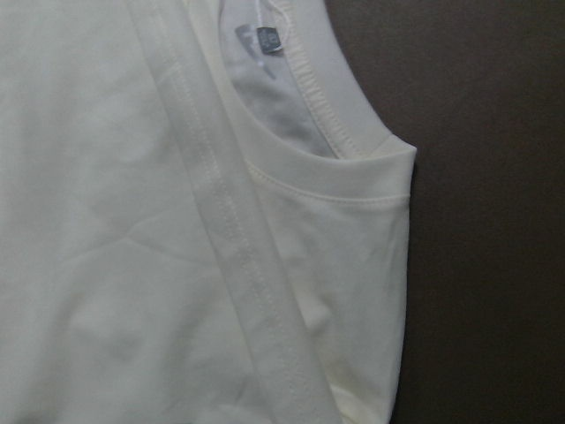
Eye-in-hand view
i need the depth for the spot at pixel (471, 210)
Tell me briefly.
Depth: 191 mm.

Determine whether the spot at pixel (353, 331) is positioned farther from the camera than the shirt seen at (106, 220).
Nope.

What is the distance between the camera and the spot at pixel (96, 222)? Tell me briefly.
Looks like 243 mm.

